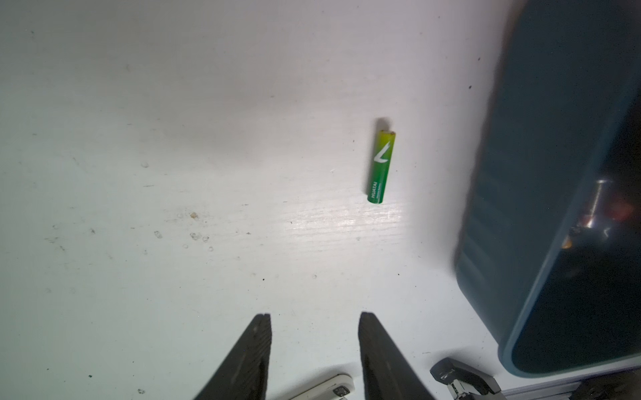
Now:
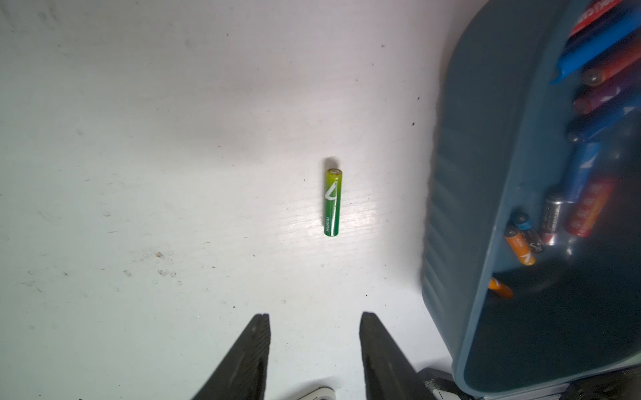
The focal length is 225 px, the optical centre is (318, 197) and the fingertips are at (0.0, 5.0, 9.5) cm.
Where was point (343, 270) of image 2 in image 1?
[379, 245]
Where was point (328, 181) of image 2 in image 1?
[379, 143]
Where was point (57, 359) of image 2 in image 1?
[71, 329]
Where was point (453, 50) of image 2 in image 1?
[520, 12]
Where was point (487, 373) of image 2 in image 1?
[529, 355]
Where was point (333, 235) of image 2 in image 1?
[377, 202]
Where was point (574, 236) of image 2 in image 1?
[610, 219]
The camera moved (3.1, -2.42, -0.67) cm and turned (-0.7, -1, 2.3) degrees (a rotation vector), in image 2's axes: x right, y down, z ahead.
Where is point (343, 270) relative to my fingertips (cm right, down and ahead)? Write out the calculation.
Same point in image 1: (379, 245)
Lens distortion: small
With the camera's turn undone = (379, 245) rotated by (0.7, 1, -2.3) degrees = (385, 240)
Disparity in x = 385 - 343 = 42 px
Pixels from centre = 385 - 318 = 67 px
Depth = (focal length * move right - pixels from centre * move ahead) / disparity = (225 * 3.1 - 67 * (-0.67)) / 42 = (697.5 - (-44.89)) / 42 = 742.39 / 42 = 17.7 cm
Right of the camera: about 2.0 cm
Down from the camera: about 5.4 cm
From the fingertips = (right, down, depth) - fingertips = (2.0, 5.4, 17.7) - (0.0, 5.0, 9.5) = (2.0, 0.4, 8.2) cm
If I closed now, would that point be between the fingertips? no
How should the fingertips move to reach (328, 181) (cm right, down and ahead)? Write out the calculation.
Same point in image 1: (379, 143)
Lens distortion: small
With the camera's turn undone = (379, 143) rotated by (0.7, 1, -2.3) degrees = (381, 137)
Disparity in x = 381 - 328 = 53 px
Pixels from centre = 381 - 318 = 63 px
Depth = (focal length * move right - pixels from centre * move ahead) / disparity = (225 * 3.1 - 63 * (-0.67)) / 53 = (697.5 - (-42.21)) / 53 = 739.71 / 53 = 14.0 cm
Right of the camera = (x - centre x) * depth / focal length = (328 - 318) * 14.0 / 225 = 0.6 cm
Down from the camera = (y - centre y) * depth / focal length = (181 - 197) * 14.0 / 225 = -1.0 cm
From the fingertips = (right, down, depth) - fingertips = (0.6, -1.0, 14.0) - (0.0, 5.0, 9.5) = (0.6, -6.0, 4.5) cm
If I closed now, would that point be between the fingertips? no
